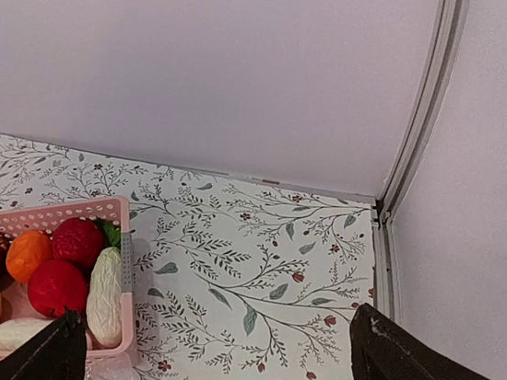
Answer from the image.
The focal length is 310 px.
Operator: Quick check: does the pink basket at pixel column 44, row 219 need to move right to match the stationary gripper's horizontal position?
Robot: Yes.
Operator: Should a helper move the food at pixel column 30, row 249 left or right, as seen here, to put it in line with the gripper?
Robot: Right.
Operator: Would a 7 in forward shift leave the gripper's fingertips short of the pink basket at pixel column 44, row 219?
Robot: Yes.
